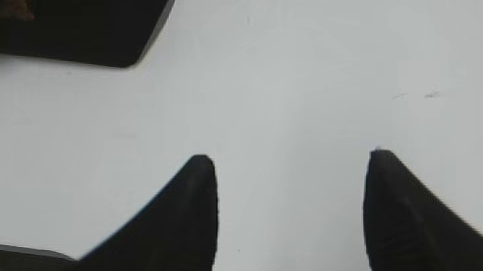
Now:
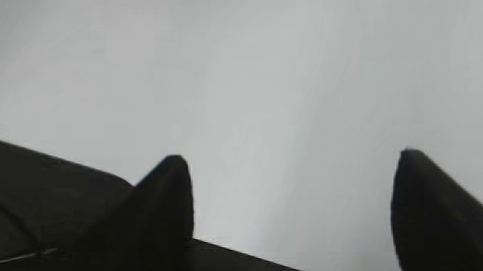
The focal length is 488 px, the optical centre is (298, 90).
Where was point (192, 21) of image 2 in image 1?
[110, 96]
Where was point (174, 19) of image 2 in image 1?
[92, 97]
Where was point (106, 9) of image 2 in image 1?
[20, 95]
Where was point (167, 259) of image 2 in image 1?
on the gripper
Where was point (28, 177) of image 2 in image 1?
out of view
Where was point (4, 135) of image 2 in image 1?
out of view
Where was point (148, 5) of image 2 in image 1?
[64, 87]
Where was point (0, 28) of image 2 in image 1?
out of view
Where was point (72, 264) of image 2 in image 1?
on the gripper
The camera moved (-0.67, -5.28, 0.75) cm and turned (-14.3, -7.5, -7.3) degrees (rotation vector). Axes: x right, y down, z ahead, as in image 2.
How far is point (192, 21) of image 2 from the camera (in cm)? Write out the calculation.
Match in image 1: (110, 96)
Lens distortion: small
Corrected for the turn = (110, 96) rotated by (14.3, 7.5, 7.3) degrees = (184, -46)
Disparity in y = -46 - 21 = -67 px
Pixels from centre = -46 - 90 = -136 px
Depth = (focal length × move down - pixels from centre × move ahead) / disparity = (488 × (-5.28) - (-136) × 0.75) / (-67) = (-2576.64 - (-102)) / (-67) = -2474.64 / (-67) = 36.9 cm
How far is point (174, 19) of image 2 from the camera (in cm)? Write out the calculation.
Match in image 1: (92, 97)
Lens distortion: small
Corrected for the turn = (92, 97) rotated by (14.3, 7.5, 7.3) degrees = (167, -47)
Disparity in y = -47 - 19 = -66 px
Pixels from centre = -47 - 90 = -137 px
Depth = (focal length × move down - pixels from centre × move ahead) / disparity = (488 × (-5.28) - (-137) × 0.75) / (-66) = (-2576.64 - (-102.75)) / (-66) = -2473.89 / (-66) = 37.5 cm
